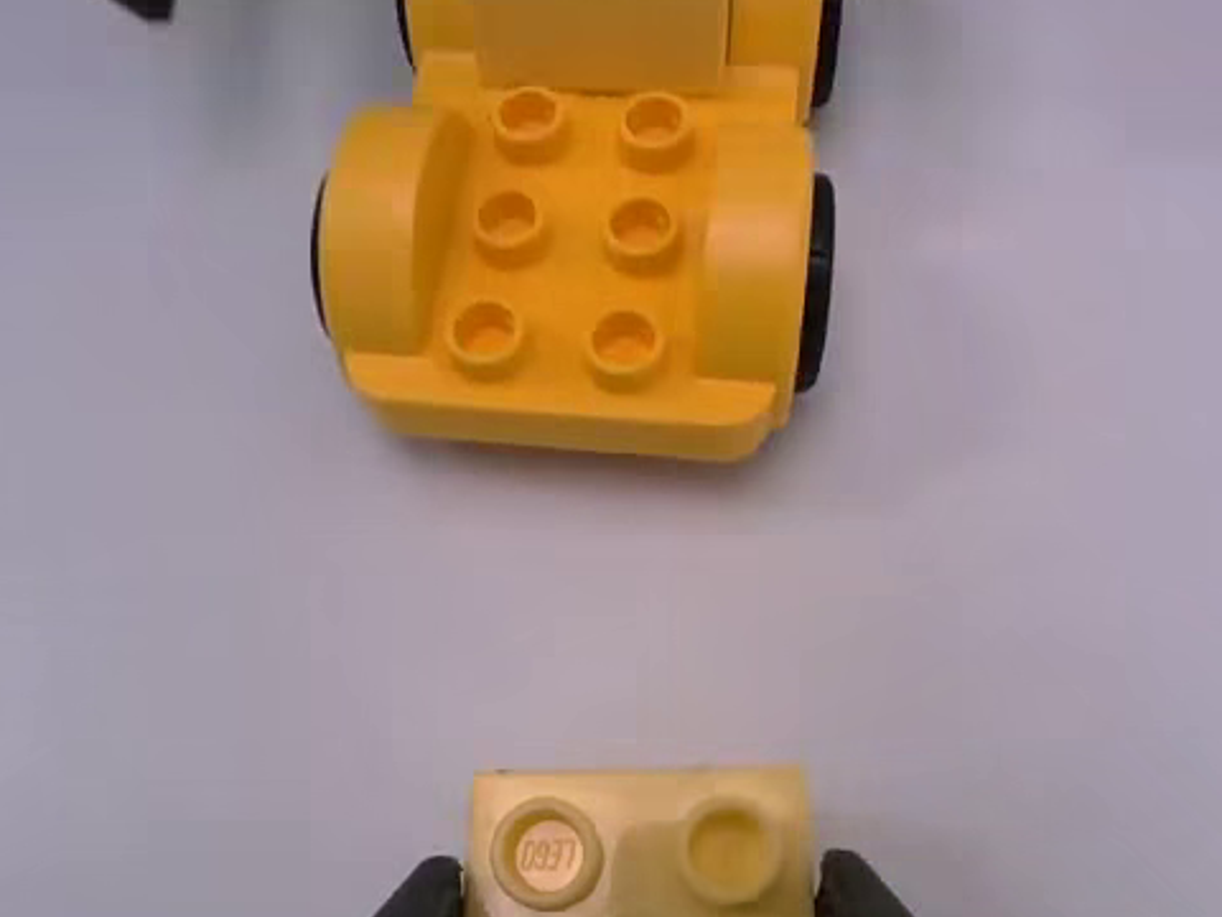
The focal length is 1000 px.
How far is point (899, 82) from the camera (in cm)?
15.7
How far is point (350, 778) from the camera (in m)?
0.121
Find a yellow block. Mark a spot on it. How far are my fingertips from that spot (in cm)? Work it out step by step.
Where the fingertips would meet: at (646, 913), depth ≈ 9.5 cm
Yellow block: at (561, 268), depth ≈ 12.0 cm
Ahead = object depth − fingertip depth = 12.0 − 9.5 = 2.5 cm
Right of the fingertips ≈ -1.0 cm
Down from the fingertips ≈ -6.8 cm
Total distance = √(ahead² + right² + down²) = √(2.5² + (-1.0)² + (-6.8)²) = 7.3 cm
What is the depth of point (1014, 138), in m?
0.152
